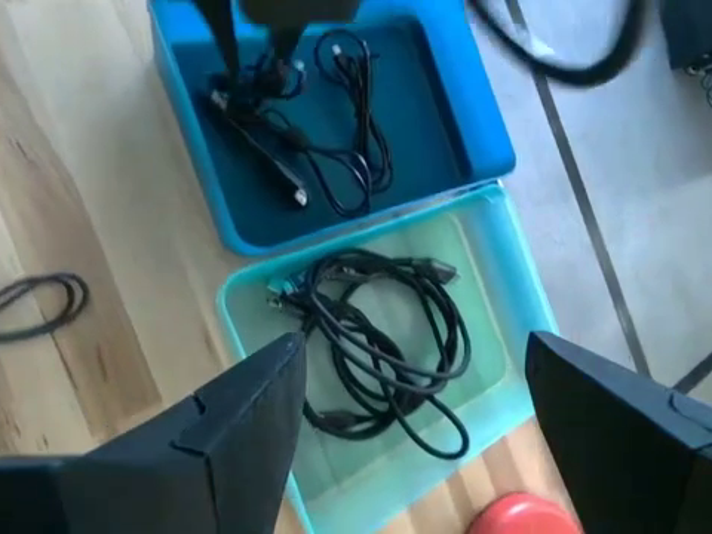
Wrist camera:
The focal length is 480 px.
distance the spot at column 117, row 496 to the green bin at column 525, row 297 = 42.0 cm.
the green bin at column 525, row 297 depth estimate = 42.4 cm.
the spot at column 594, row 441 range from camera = 7.7 cm.
